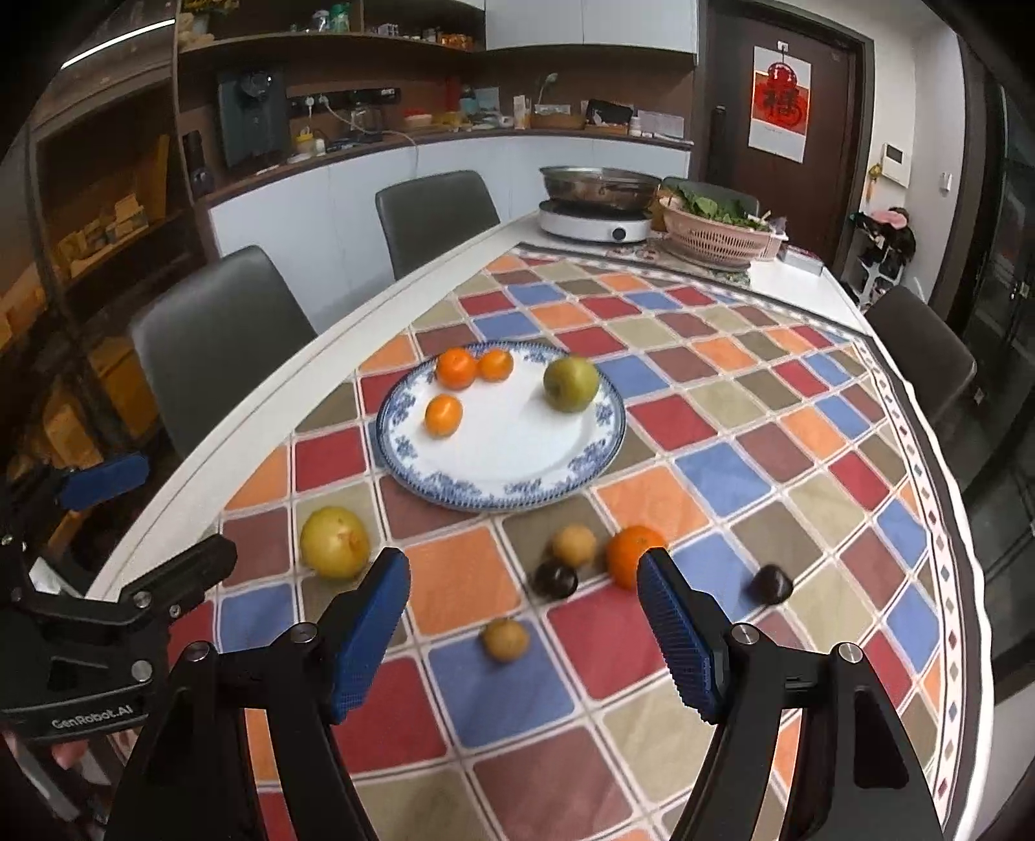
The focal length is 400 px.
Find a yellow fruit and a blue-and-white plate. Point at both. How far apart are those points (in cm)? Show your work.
Yellow fruit: at (335, 541), depth ≈ 22.0 cm
Blue-and-white plate: at (512, 453), depth ≈ 32.2 cm
Difference in the image plane ≈ 11.8 cm
Depth difference = 32.2 - 22.0 = 10.2 cm
Total distance = √(difference in the image plane² + depth difference²) = √(11.8² + 10.2²) = 15.6 cm
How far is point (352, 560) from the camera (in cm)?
22.5
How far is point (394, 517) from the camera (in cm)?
28.1
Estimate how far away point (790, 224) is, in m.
1.624
